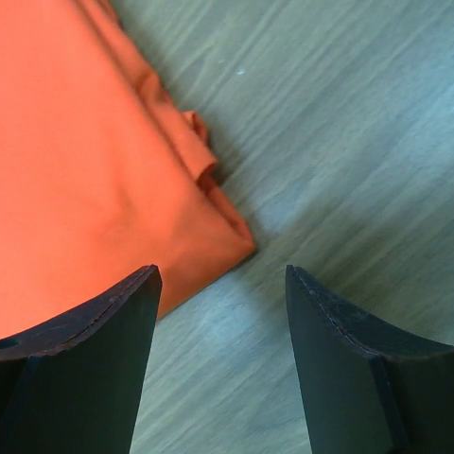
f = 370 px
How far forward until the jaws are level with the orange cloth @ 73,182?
About 4.6 centimeters.

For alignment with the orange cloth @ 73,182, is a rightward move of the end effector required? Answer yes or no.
No.

